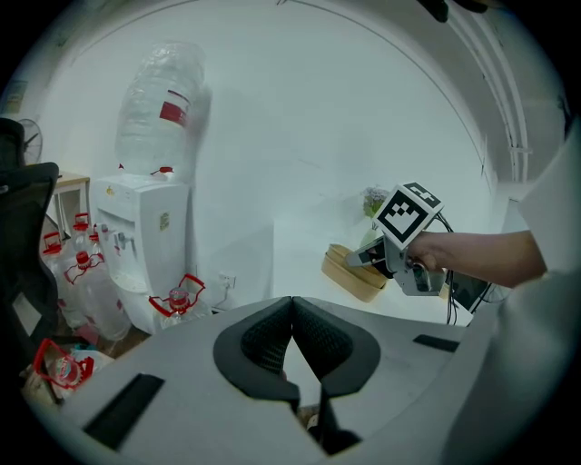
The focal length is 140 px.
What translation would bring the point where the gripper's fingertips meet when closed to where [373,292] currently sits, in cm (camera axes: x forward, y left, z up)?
(15.6, -17.7, -8.6)

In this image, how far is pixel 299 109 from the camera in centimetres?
48.4

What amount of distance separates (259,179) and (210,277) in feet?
2.02

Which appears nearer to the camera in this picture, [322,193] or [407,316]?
[407,316]

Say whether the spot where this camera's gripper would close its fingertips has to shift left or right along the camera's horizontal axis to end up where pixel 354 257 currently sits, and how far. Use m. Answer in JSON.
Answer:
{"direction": "right", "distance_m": 0.118}

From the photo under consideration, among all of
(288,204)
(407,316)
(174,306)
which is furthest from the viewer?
(288,204)

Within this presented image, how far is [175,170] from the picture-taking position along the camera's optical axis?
0.47 m

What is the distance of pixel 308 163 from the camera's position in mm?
577

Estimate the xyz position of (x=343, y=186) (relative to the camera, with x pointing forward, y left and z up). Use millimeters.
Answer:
(631, -257, 219)

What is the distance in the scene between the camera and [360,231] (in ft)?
2.38

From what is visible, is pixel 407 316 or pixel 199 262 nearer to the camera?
pixel 407 316

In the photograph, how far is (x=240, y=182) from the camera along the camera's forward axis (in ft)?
1.86

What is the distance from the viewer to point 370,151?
1.904ft

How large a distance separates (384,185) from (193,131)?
0.99 metres

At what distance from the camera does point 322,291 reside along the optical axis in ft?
0.92

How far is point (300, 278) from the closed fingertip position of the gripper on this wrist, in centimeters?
20.0

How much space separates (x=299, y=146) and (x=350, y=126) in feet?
0.92

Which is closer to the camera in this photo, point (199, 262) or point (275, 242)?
point (275, 242)

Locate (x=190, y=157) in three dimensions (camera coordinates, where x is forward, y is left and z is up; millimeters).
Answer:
(493, 457, 334)

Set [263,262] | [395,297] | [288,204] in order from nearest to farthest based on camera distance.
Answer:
[395,297] < [288,204] < [263,262]

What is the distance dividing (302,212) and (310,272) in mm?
368

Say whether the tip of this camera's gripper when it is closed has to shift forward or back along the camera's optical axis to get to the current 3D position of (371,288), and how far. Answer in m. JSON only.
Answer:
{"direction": "forward", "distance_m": 0.154}

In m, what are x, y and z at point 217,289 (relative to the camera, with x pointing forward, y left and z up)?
(0.742, 0.450, -0.355)

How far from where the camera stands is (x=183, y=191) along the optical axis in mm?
497

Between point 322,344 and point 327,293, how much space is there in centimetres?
23.0

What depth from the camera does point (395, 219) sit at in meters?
0.16

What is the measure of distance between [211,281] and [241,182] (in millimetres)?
589
